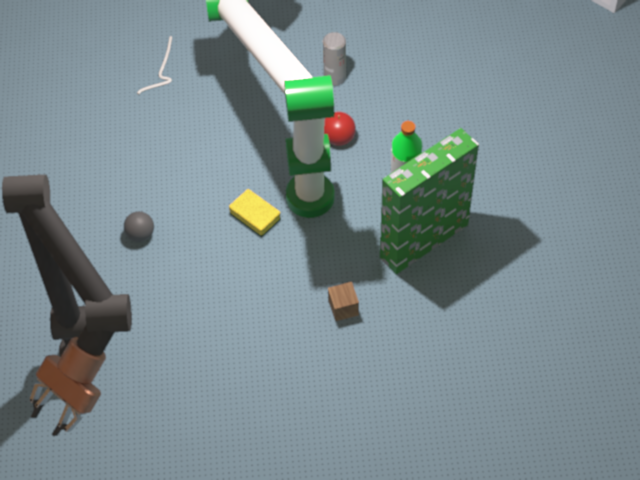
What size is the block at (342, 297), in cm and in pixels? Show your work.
Real size ≈ 7.1 cm
Opposite edges: (339, 285), (347, 317)
Size in pixels = sqrt((347 - 339)^2 + (317 - 285)^2) = 33 px
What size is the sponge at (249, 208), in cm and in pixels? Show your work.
Real size ≈ 10.4 cm
Opposite edges: (236, 199), (273, 226)
Size in pixels = sqrt((273 - 236)^2 + (226 - 199)^2) = 46 px
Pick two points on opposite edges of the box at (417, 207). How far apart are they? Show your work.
Real size ≈ 23.9 cm
Opposite edges: (380, 233), (475, 167)
Size in pixels = sqrt((475 - 380)^2 + (233 - 167)^2) = 116 px
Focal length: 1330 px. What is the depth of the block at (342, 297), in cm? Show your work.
Depth = focal length * real size / size in pixels = 1330 * 7.1 / 33 = 286.2 cm
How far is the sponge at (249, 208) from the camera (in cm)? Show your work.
Depth = focal length * real size / size in pixels = 1330 * 10.4 / 46 = 300.7 cm
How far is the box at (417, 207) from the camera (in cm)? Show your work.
Depth = focal length * real size / size in pixels = 1330 * 23.9 / 116 = 274.0 cm
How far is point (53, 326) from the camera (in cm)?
259.7
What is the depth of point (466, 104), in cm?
308.9
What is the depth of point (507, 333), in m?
2.751
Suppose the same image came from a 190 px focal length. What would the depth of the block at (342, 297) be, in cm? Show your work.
Depth = focal length * real size / size in pixels = 190 * 7.1 / 33 = 40.9 cm
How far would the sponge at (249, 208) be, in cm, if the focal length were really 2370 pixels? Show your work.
Depth = focal length * real size / size in pixels = 2370 * 10.4 / 46 = 535.8 cm
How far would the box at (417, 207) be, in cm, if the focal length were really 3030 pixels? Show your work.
Depth = focal length * real size / size in pixels = 3030 * 23.9 / 116 = 624.3 cm
